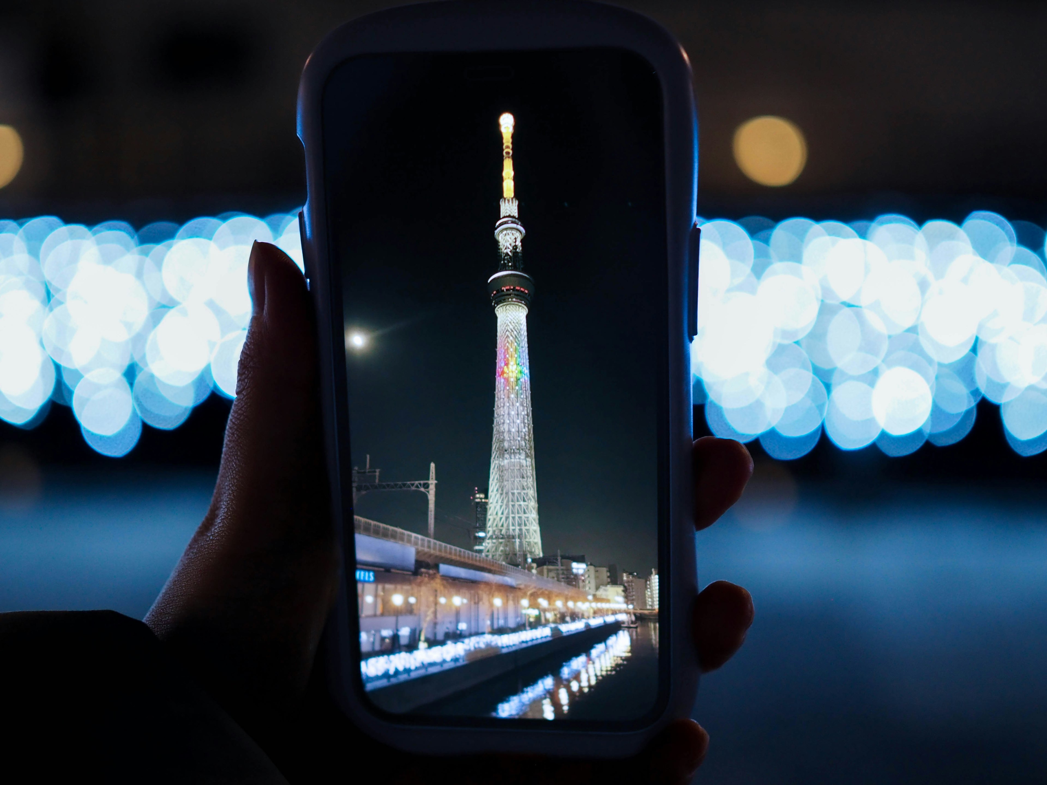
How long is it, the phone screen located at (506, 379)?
138 millimetres
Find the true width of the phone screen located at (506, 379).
65 millimetres
